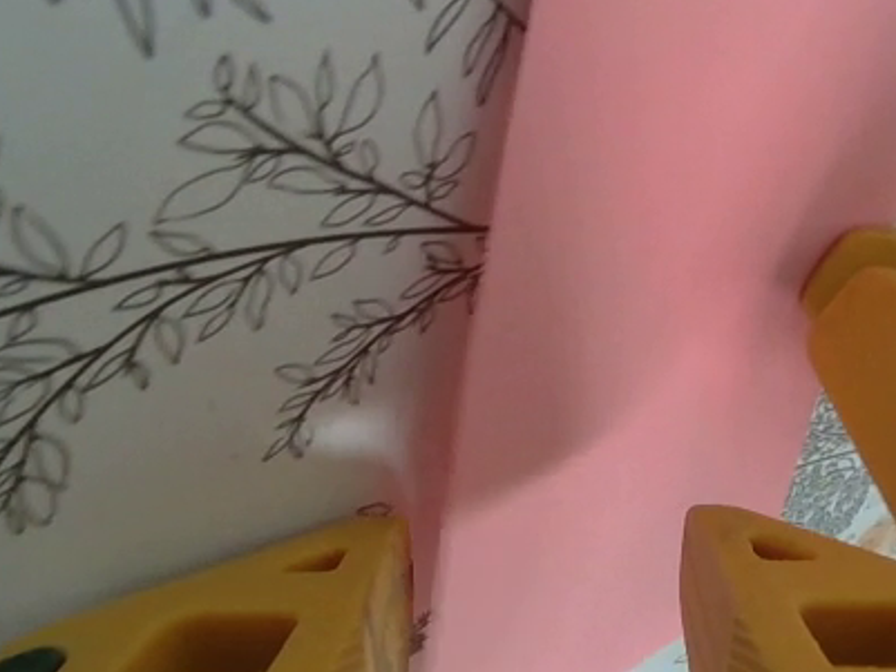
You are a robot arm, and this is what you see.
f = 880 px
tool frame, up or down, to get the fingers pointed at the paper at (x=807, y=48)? up
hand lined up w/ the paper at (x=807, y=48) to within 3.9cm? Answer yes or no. no
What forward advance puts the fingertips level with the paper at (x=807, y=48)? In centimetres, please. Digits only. 3.9
